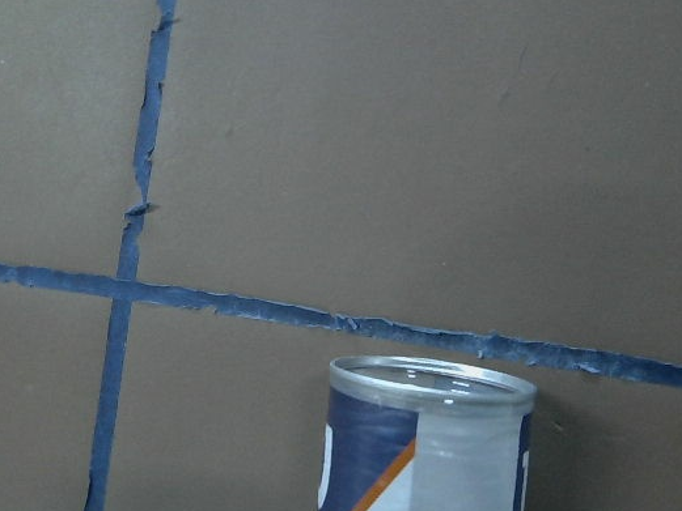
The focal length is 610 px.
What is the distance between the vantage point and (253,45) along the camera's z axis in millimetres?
289

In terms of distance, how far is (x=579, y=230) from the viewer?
25.5 cm

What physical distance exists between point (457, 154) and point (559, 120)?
4.5 centimetres

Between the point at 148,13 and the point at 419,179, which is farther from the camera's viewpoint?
the point at 148,13

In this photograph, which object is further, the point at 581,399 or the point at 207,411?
the point at 207,411

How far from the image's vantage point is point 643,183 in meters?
0.251

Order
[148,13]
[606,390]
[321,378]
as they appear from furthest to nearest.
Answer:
[148,13] → [321,378] → [606,390]

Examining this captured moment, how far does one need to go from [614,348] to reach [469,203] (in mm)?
85

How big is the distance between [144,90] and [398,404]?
0.198 metres

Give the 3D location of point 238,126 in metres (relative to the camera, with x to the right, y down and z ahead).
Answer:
(-0.048, -0.061, 0.288)

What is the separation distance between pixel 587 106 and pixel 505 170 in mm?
43

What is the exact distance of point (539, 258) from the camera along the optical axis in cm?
25.7

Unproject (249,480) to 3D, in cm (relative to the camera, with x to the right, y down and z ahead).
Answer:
(-4.2, 10.3, 27.6)

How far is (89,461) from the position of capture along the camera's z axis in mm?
292

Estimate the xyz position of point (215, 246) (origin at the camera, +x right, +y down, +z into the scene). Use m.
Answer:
(-0.059, -0.004, 0.286)

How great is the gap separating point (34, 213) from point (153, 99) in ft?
0.272

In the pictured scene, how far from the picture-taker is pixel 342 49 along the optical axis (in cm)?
28.1

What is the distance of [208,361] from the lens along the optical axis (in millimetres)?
283

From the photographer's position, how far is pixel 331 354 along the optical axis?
0.272 metres

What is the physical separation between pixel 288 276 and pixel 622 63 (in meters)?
0.170

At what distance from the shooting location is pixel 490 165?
264 millimetres

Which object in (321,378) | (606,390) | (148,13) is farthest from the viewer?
(148,13)

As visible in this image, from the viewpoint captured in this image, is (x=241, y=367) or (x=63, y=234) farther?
(x=63, y=234)
